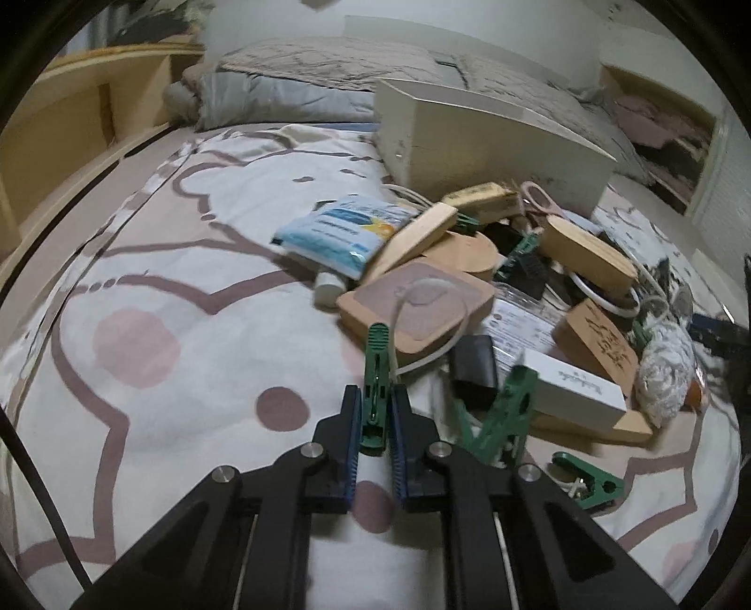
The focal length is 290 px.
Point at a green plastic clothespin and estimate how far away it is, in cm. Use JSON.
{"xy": [376, 385], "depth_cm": 11.7}
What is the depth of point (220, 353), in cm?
13.3
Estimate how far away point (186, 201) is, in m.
0.227
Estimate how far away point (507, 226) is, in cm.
23.0
